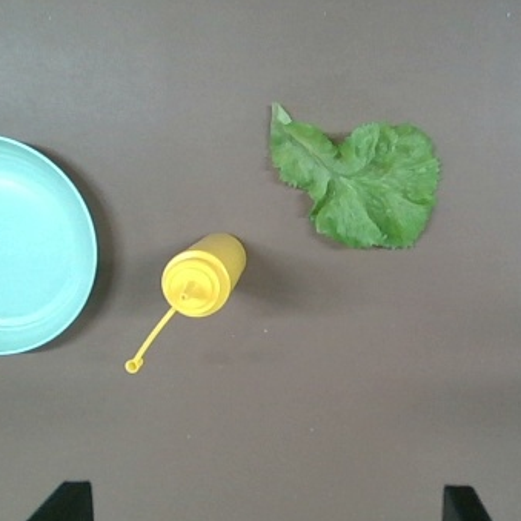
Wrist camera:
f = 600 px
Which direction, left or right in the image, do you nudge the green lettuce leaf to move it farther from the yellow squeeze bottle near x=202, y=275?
Right
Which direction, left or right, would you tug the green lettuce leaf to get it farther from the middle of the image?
Right
